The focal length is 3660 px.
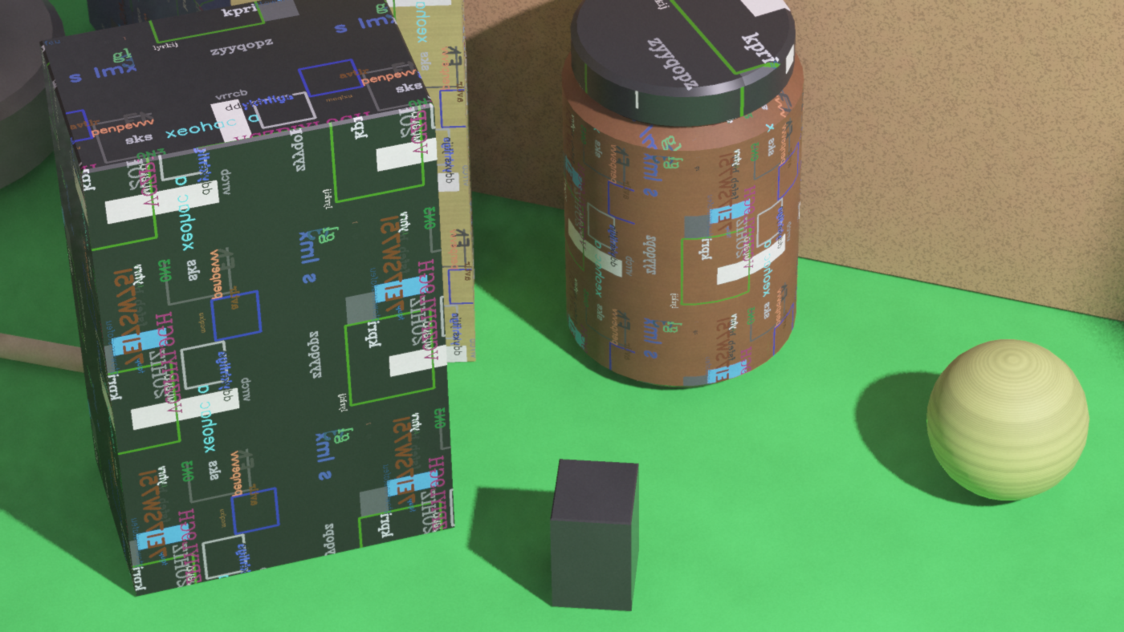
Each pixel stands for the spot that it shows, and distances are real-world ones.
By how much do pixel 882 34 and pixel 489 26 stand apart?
134mm

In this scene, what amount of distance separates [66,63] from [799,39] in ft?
0.820

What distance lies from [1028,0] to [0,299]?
35.2cm

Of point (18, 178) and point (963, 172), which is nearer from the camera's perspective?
point (963, 172)

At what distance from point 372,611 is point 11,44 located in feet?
0.909

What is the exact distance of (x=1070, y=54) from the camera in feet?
3.696

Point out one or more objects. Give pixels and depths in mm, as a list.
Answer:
- ball [1007,419]: 1092 mm
- box [255,283]: 1035 mm

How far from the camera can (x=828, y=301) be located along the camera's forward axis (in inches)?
47.20

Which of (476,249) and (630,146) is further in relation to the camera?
(476,249)

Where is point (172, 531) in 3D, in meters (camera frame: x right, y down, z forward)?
(-0.116, 0.064, 1.086)

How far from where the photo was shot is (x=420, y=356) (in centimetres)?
107.1

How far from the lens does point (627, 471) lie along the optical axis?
3.558 ft

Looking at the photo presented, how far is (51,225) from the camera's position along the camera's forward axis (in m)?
1.235

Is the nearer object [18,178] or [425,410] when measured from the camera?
[425,410]

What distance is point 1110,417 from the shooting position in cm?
115.3

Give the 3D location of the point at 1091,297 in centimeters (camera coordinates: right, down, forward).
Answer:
(17.2, -0.6, 118.5)

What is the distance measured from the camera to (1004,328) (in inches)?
46.73

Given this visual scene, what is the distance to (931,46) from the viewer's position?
114.2 centimetres
